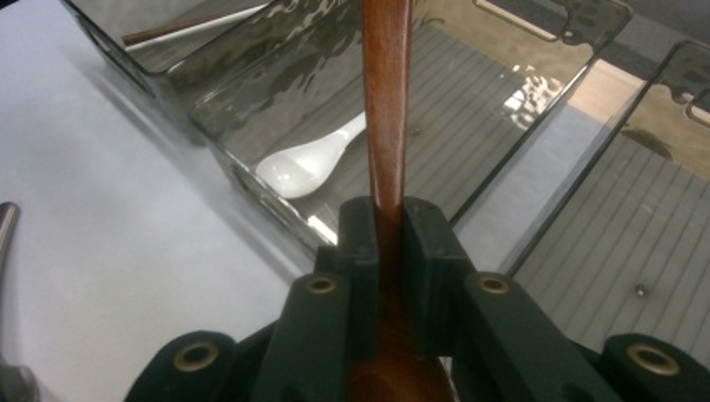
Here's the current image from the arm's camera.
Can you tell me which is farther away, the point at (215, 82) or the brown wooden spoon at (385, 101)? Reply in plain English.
Given the point at (215, 82) and the brown wooden spoon at (385, 101), the farther one from the lens is the point at (215, 82).
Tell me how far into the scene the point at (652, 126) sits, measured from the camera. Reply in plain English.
Seen from the camera, the point at (652, 126) lies at a depth of 0.280 m.
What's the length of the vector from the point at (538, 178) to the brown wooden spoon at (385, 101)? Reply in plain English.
distance from the point at (538, 178) to the brown wooden spoon at (385, 101) is roughly 0.226 m
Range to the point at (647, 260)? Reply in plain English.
The point at (647, 260) is at a depth of 0.241 m.
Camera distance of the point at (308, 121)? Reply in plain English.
In this image, the depth of the point at (308, 121) is roughly 0.294 m.
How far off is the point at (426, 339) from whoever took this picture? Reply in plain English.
Along the camera's viewing axis, the point at (426, 339) is 0.076 m out.
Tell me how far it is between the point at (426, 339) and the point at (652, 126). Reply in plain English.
As the crow flies, the point at (426, 339) to the point at (652, 126) is 0.310 m.
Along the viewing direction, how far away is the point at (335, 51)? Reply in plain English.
The z-distance from the camera to the point at (335, 51) is 0.276 m.
